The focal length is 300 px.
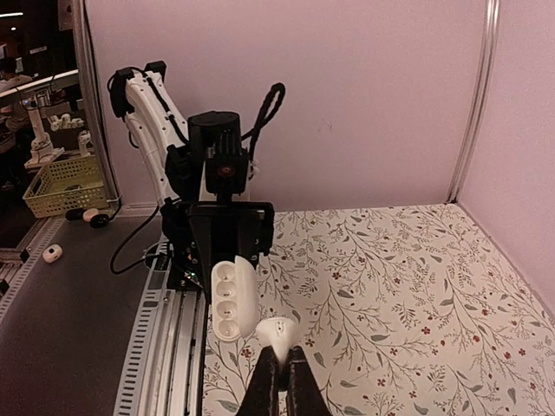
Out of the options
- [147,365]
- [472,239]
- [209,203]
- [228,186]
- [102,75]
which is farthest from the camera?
[472,239]

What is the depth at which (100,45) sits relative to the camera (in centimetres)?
52.8

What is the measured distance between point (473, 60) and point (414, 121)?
26.2 centimetres

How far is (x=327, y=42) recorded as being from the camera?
0.595 metres

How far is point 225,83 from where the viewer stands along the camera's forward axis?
62.8 centimetres

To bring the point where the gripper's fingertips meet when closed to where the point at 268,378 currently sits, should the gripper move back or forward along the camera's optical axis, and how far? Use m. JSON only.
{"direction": "back", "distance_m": 0.021}

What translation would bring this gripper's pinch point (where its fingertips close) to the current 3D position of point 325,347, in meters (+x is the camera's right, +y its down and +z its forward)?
(0.074, 0.173, 0.341)

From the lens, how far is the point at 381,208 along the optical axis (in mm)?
772

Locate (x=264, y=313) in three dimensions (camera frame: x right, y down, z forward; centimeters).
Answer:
(-2.4, 18.5, 49.2)

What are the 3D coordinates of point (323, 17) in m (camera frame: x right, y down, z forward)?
(0.101, -0.420, 0.561)

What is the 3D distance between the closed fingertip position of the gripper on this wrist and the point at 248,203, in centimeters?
21.4

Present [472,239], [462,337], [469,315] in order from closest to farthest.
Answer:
[462,337]
[469,315]
[472,239]

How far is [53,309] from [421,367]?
2.247 ft

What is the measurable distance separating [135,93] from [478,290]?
2.493 feet

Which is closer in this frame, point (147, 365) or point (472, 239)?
point (147, 365)

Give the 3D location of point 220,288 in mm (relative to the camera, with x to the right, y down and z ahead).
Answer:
(-45, 64, 222)

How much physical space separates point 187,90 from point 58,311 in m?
0.557

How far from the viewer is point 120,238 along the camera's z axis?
646 millimetres

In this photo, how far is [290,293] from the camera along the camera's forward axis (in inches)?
20.95

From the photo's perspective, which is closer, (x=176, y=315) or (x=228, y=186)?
(x=228, y=186)

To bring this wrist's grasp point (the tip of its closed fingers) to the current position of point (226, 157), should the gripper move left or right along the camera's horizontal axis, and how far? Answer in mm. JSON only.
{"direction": "left", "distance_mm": 41}

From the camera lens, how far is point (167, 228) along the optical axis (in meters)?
0.526

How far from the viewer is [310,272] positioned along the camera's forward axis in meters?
0.576

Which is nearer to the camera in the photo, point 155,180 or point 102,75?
point 155,180

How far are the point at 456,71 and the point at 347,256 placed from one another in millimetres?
579

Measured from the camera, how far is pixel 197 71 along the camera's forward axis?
0.604 meters

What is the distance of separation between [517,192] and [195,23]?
0.859 meters
